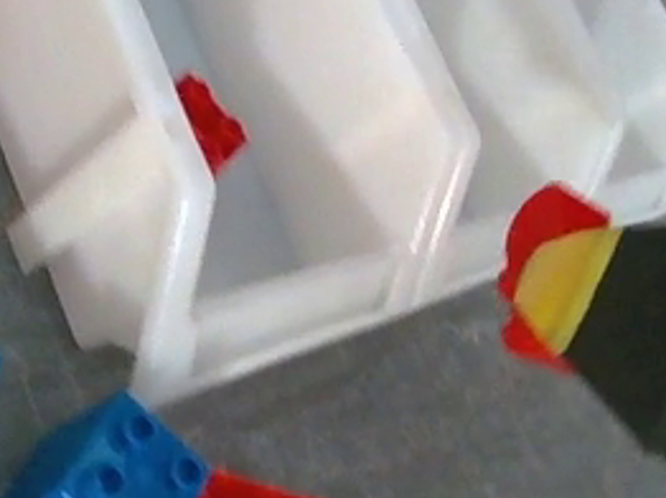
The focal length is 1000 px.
What depth would a depth sensor at the camera report for point (535, 237)? A rough figure will do. Spell it out.
Two hundred eighty-four millimetres

How far away from the viewer does point (324, 323) sit? A rough figure will do. Spell it out.
Three hundred seven millimetres

Distance of point (626, 392) from the lens? A rough figure will do. Spell it out.
Two hundred forty-two millimetres

Quick one: point (463, 245) or point (151, 346), which is farther out from the camera?
Point (463, 245)

Need to know the nearer one: point (585, 400) or point (1, 463).
Point (1, 463)

